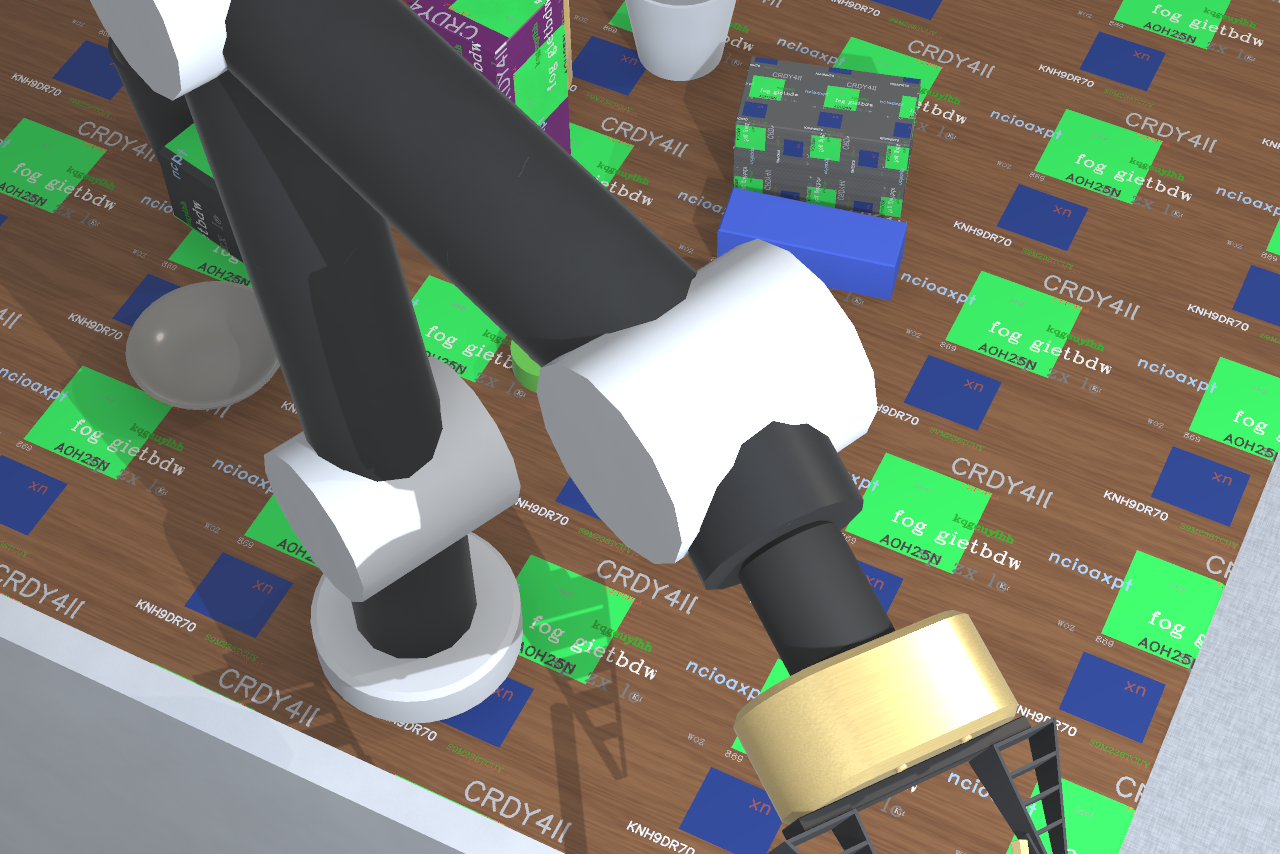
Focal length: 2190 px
The block at (819, 239) sits 149 cm from the camera.
In camera coordinates, the box at (825, 135) has a depth of 150 cm.
Going straight from the bowl at (202, 346) to the block at (819, 239) covers 42 cm.
Going straight from the box at (825, 135) to pixel (798, 183) covers 5 cm.
The straight-line distance between pixel (165, 350) and pixel (245, 304) is 6 cm.
Of pixel (1245, 634) and pixel (165, 350), the one in front from the camera's view is pixel (165, 350).
The bowl at (202, 346) sits 149 cm from the camera.
Of the two, pixel (349, 559) and pixel (1013, 297), the farther is pixel (1013, 297).
